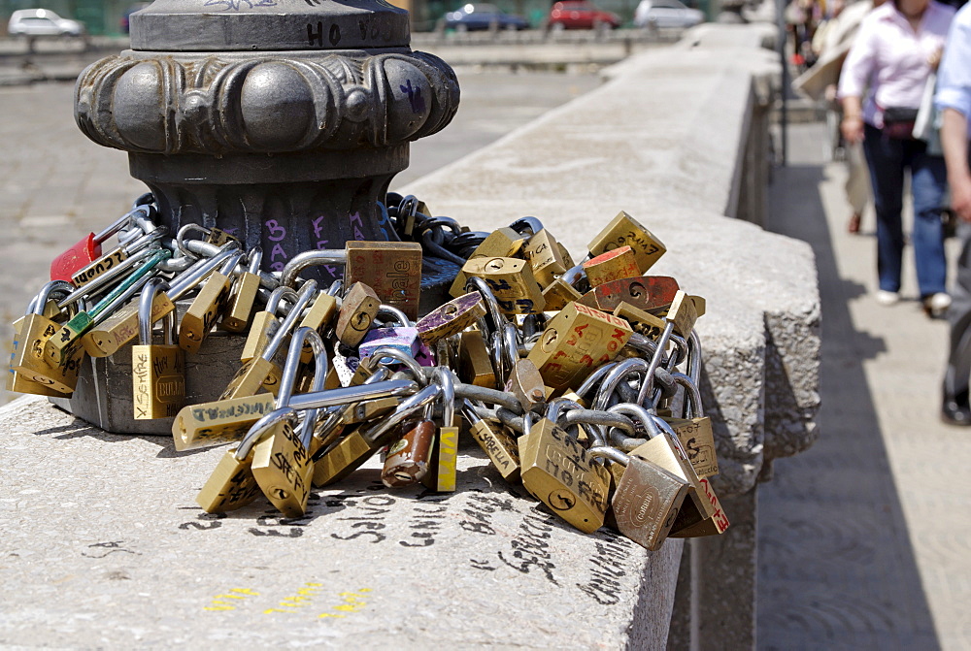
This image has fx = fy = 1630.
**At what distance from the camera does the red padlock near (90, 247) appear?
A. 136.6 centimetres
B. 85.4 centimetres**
B

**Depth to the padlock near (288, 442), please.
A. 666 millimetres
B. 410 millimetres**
A

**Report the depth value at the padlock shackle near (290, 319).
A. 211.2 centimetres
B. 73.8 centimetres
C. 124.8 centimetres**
B

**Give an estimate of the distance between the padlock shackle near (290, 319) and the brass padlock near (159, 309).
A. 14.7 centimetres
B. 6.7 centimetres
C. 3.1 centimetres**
B

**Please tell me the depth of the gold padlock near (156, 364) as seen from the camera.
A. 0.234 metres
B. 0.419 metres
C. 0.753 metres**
C

